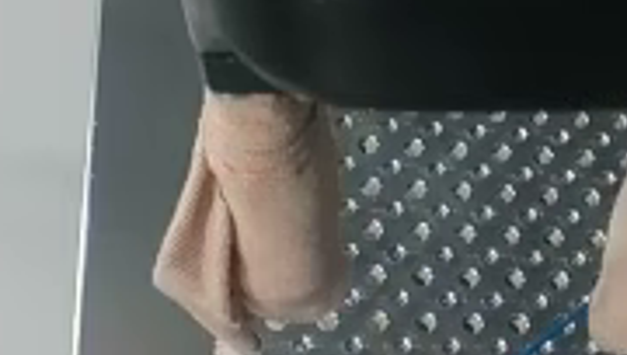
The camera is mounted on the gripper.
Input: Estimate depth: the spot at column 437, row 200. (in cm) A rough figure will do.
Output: Roughly 45 cm.
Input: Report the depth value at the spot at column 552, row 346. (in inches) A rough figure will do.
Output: Roughly 17 in.
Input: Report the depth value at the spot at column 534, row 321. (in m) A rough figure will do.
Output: Roughly 0.43 m.
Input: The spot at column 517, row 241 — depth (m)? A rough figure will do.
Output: Roughly 0.44 m.
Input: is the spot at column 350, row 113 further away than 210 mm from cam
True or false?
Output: True.
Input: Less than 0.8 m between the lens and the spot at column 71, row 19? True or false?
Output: True.
